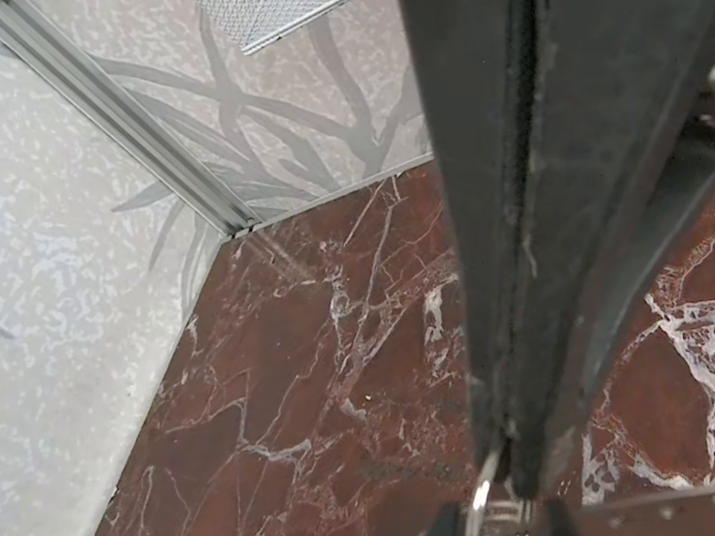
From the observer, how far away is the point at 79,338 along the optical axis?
0.719 meters

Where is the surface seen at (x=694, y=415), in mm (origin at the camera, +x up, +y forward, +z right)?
(-80, 338, 192)

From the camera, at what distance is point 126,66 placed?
745 mm

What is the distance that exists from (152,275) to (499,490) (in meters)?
0.742

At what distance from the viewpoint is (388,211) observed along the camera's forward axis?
644 millimetres

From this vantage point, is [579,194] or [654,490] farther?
[654,490]

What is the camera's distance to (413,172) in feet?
2.160

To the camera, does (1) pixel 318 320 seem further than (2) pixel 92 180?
No

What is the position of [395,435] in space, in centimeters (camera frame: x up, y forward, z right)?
(-11.0, 48.0, 3.3)

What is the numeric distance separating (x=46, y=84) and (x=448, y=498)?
23.45 inches

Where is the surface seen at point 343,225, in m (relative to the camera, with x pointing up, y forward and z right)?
(0.044, 0.681, -0.009)

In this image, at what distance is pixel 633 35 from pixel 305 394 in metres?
0.524

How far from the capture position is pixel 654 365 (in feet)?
1.212

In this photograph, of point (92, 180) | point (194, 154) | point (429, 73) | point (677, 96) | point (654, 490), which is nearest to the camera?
point (677, 96)

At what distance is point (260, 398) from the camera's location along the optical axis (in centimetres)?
60.5

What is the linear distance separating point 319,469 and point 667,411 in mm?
265

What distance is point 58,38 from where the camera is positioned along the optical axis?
726 mm

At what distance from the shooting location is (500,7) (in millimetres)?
74

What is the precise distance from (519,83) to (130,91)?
2.504 feet

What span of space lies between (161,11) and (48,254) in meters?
0.252

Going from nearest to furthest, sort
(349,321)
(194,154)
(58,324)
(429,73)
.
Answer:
(429,73) < (349,321) < (58,324) < (194,154)

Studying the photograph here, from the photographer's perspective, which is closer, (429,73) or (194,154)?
(429,73)

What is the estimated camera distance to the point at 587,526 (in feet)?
0.405
